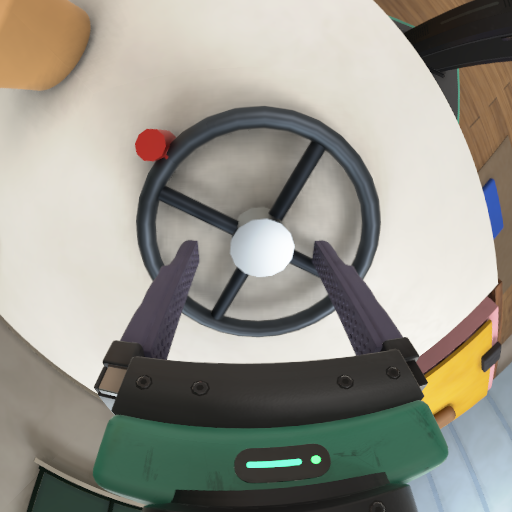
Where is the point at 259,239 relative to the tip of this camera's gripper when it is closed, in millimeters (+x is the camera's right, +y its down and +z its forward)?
(2, -7, -8)

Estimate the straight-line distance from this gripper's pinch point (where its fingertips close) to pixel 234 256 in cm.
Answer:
1.6

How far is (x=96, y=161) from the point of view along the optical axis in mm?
163

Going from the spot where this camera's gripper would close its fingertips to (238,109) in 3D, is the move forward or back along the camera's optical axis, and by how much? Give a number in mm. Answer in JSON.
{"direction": "back", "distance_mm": 38}

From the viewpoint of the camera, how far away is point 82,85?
13.0cm

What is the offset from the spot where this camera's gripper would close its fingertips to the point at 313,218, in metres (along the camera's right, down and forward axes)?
(0.048, -0.028, 0.027)

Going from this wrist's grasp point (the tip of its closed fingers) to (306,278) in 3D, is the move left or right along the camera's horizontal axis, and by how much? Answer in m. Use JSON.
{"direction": "right", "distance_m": 0.047}

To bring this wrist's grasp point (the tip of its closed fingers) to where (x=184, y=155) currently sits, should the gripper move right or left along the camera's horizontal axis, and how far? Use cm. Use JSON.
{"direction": "left", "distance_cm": 4.7}

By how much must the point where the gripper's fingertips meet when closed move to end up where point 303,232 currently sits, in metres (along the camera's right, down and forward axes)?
(0.040, -0.016, 0.032)

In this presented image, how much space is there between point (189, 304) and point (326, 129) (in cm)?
17.0

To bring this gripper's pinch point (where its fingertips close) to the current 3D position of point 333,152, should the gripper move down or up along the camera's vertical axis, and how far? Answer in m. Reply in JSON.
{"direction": "up", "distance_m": 0.065}

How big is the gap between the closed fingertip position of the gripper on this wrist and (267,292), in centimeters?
7.1

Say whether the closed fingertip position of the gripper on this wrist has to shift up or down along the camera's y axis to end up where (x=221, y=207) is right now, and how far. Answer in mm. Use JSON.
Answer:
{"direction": "up", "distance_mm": 35}

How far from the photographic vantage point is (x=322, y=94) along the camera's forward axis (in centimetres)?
15.0

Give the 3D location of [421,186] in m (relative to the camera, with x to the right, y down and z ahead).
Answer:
(0.155, -0.065, 0.182)

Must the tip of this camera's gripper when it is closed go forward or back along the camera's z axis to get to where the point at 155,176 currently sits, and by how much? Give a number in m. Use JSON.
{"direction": "back", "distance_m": 0.024}

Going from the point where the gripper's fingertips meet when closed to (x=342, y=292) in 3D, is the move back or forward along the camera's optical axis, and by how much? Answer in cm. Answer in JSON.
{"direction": "back", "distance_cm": 5.5}

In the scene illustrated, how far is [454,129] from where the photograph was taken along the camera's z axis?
15.5 cm

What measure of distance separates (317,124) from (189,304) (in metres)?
0.168

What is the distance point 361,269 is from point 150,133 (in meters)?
0.184
